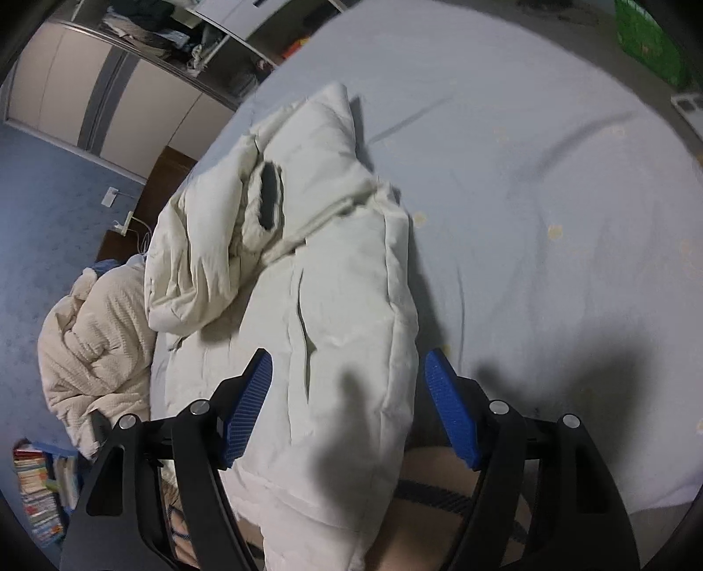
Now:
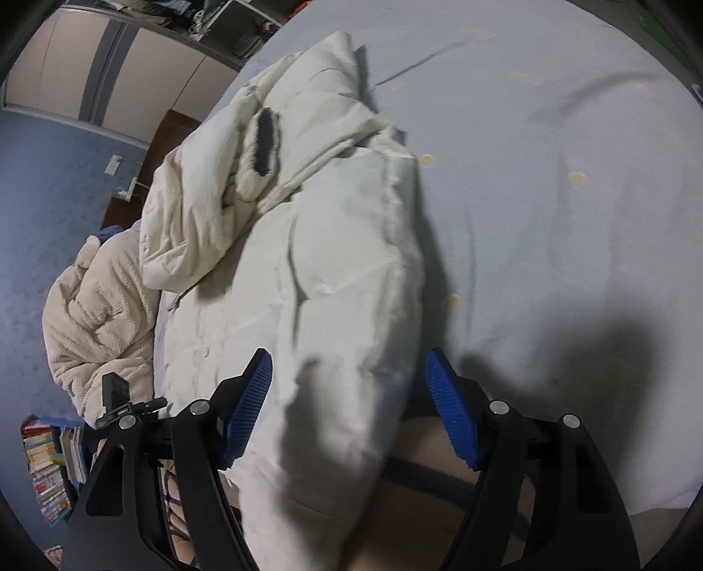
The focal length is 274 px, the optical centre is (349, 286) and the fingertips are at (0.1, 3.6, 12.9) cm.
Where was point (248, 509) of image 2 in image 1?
[272, 535]
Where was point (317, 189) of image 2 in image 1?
[321, 246]
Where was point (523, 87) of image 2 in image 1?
[506, 143]
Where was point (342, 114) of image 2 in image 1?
[342, 173]
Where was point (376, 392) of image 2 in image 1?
[387, 428]
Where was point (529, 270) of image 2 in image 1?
[512, 319]
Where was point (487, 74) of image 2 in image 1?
[473, 130]
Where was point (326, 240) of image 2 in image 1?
[332, 296]
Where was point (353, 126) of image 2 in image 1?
[352, 186]
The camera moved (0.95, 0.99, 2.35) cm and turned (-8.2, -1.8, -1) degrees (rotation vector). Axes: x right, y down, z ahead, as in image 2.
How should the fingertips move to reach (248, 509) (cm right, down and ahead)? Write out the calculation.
Match in image 1: (272, 535)
Lens distortion: too large to triangulate
Estimated depth ~ 11.2 cm
Right of the camera ~ -5.9 cm
Down from the camera ~ 13.2 cm
Offset = (right, down, depth) - fingertips = (-5.9, 13.2, 11.2) - (0.1, 3.6, 12.9) = (-6.0, 9.6, -1.7) cm
Would the fingertips close on that exact spot? no
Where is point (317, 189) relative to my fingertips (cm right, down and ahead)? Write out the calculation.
Match in image 1: (321, 246)
Lens distortion: too large to triangulate
Estimated depth ~ 21.1 cm
Right of the camera ~ -2.5 cm
Down from the camera ~ -7.9 cm
Offset = (right, down, depth) - fingertips = (-2.5, -7.9, 21.1) - (0.1, 3.6, 12.9) = (-2.6, -11.5, 8.2) cm
Would the fingertips close on that exact spot? no
